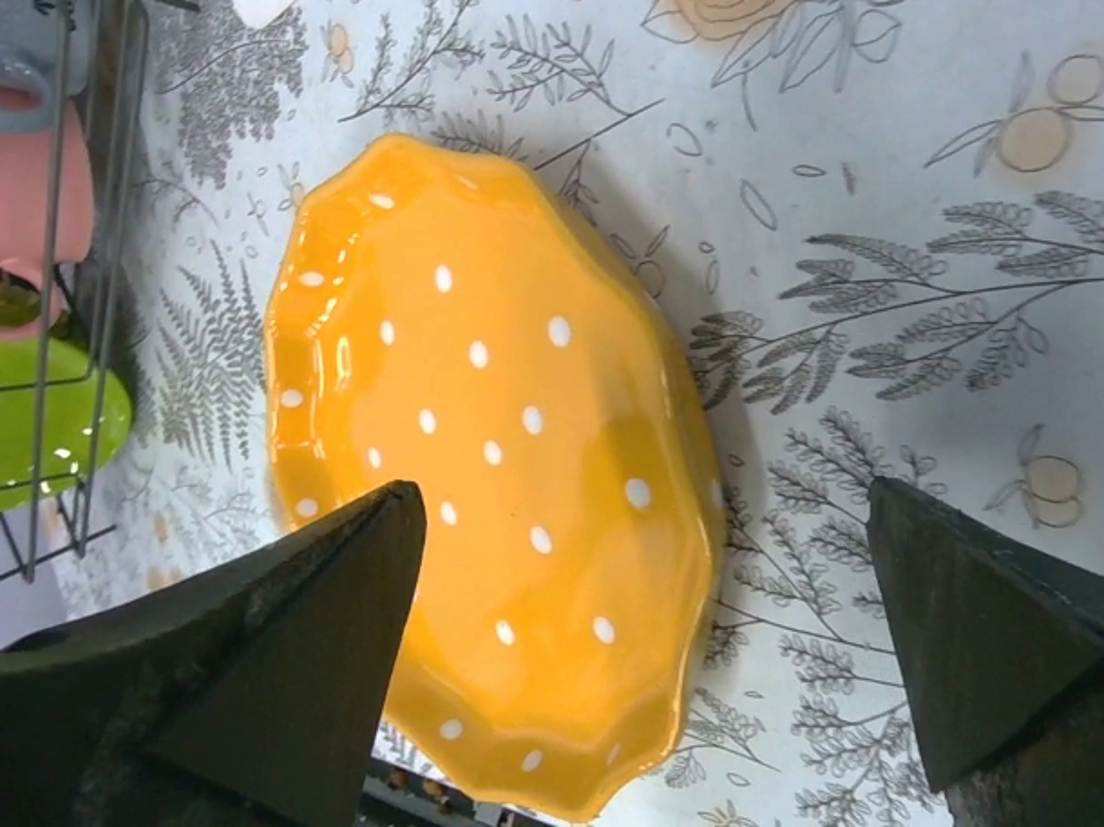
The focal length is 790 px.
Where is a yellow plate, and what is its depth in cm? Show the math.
Location: (478, 366)
Opposite edges: (349, 167), (650, 765)
Size in pixels = √((650 - 349)² + (765 - 167)²) = 669 px
True size ≈ 18.0 cm
Depth = focal length · true size / size in pixels = 790 · 18.0 / 669 = 21.3 cm
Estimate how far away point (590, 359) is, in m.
0.195
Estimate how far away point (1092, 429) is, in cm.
13.6
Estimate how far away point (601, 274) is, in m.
0.172
